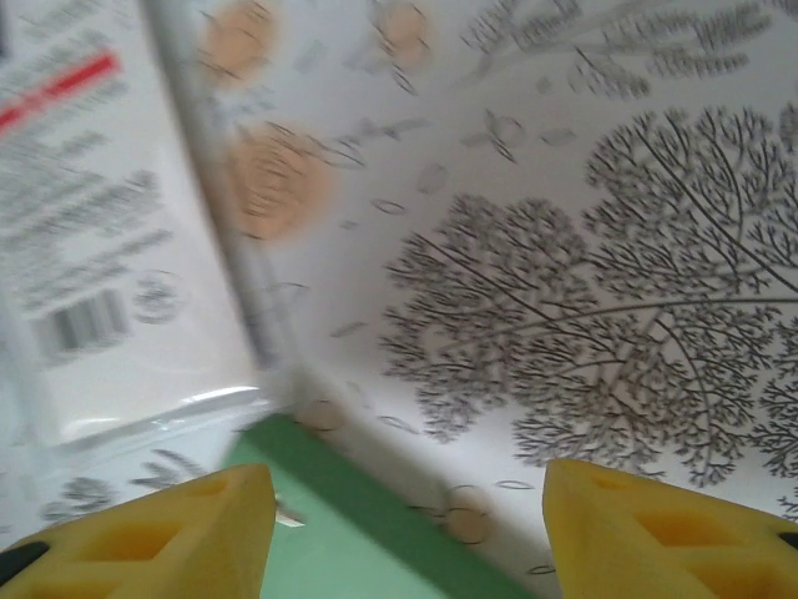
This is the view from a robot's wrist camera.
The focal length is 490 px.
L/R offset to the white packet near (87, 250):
left 3.4in
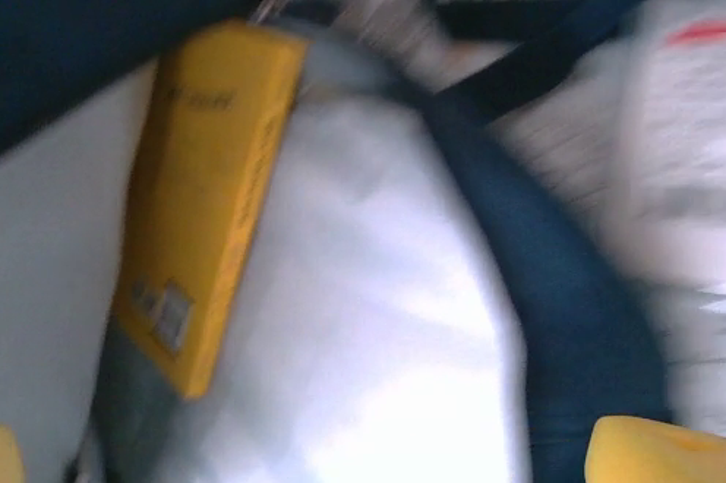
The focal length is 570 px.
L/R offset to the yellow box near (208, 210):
left 1.9in
